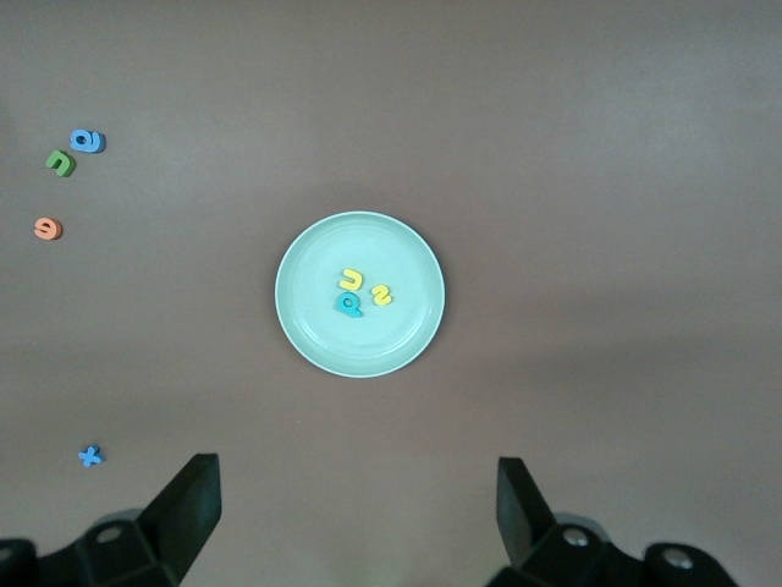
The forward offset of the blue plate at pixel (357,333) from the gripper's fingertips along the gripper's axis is 0.416 m.
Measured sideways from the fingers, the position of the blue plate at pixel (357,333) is 0.030 m left.
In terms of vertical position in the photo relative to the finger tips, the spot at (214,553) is further down.
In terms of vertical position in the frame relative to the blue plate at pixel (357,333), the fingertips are further down.
